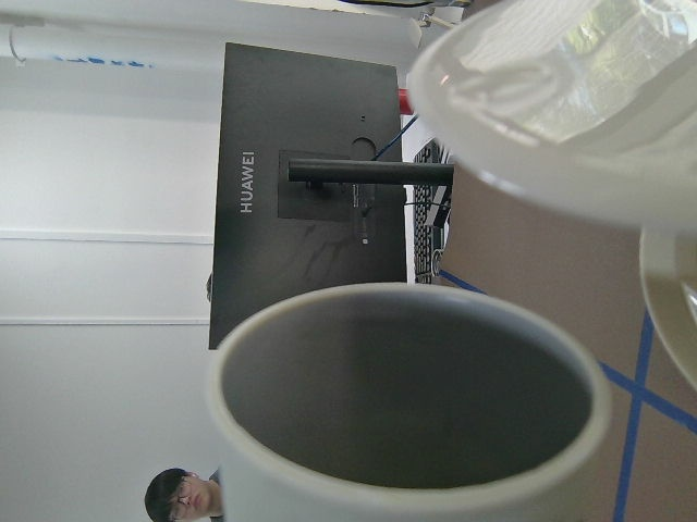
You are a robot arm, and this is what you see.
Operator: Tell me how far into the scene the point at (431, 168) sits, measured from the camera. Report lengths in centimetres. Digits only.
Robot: 79
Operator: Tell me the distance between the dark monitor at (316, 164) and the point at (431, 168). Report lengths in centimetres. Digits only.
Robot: 18
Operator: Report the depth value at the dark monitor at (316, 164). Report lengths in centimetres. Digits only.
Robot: 77
